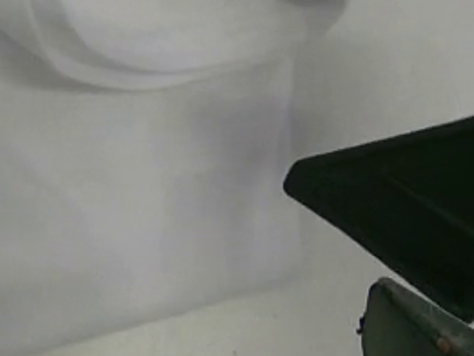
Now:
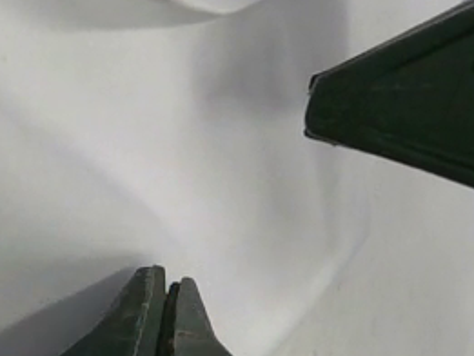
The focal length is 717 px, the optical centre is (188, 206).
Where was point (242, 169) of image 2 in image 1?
[168, 196]
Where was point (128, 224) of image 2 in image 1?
[54, 204]
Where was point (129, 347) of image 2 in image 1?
on the gripper
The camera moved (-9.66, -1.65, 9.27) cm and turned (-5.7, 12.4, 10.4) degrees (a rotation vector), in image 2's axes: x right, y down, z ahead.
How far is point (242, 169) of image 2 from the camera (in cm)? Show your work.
In image 1: (168, 196)
Lens distortion: small
Without the rotation = (168, 196) rotated by (5.7, -12.4, -10.4) degrees = (1, 141)
Disparity in x = 1 - 242 = -241 px
Pixels from centre = 1 - 188 = -187 px
Depth = (focal length * move right - pixels from centre * move ahead) / disparity = (717 * (-9.66) - (-187) * 9.27) / (-241) = (-6926.22 - (-1733.49)) / (-241) = -5192.73 / (-241) = 21.5 cm
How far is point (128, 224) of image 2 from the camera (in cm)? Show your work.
In image 1: (54, 204)
Lens distortion: small
Without the rotation = (54, 204) rotated by (5.7, -12.4, -10.4) degrees = (-121, 171)
Disparity in x = -121 - 128 = -249 px
Pixels from centre = -121 - 188 = -309 px
Depth = (focal length * move right - pixels from centre * move ahead) / disparity = (717 * (-9.66) - (-309) * 9.27) / (-249) = (-6926.22 - (-2864.43)) / (-249) = -4061.79 / (-249) = 16.3 cm
